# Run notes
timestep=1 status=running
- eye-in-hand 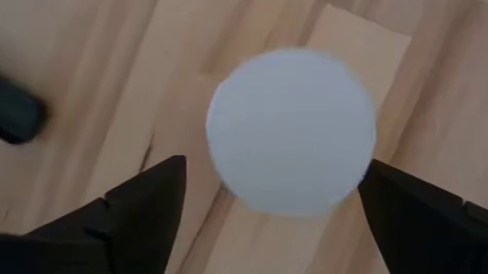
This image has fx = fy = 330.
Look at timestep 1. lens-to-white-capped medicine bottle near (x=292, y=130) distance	7 cm
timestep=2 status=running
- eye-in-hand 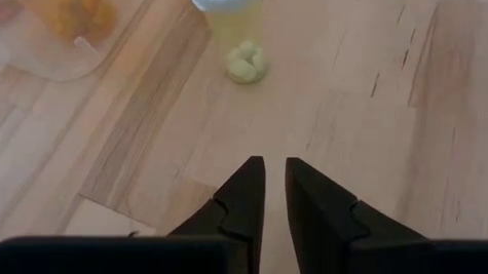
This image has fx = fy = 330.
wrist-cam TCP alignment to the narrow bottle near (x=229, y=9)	left: 2 cm, then up: 5 cm
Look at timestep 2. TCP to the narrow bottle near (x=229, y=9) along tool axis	3 cm
